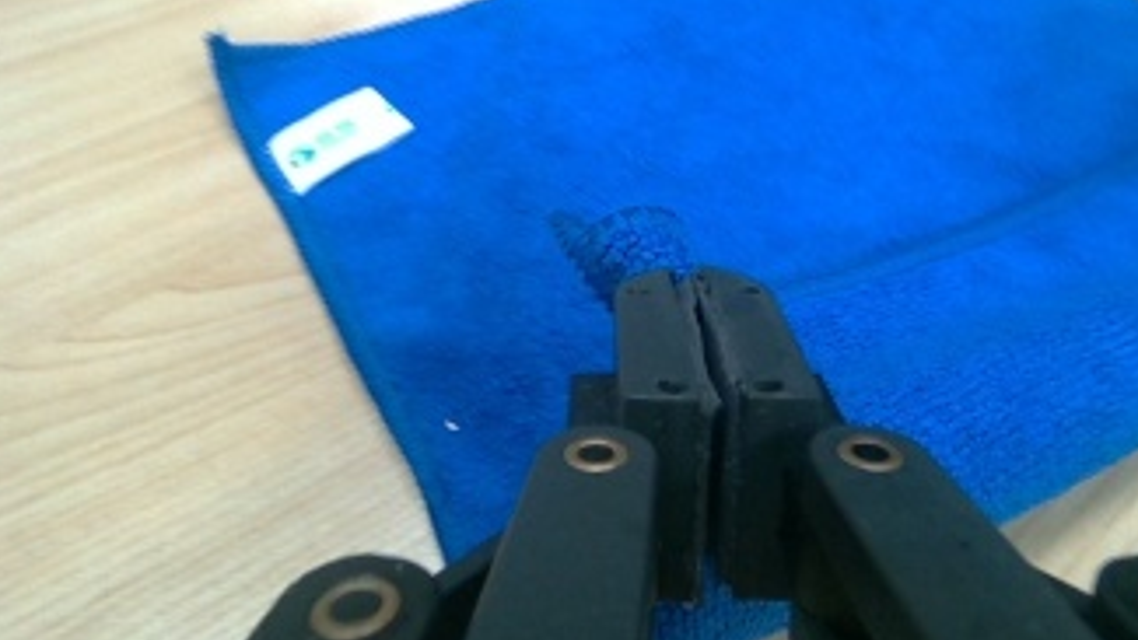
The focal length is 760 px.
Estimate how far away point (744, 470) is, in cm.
7.8
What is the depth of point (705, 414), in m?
0.079
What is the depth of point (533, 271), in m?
0.182
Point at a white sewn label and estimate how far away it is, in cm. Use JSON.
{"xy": [341, 138], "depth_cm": 20.6}
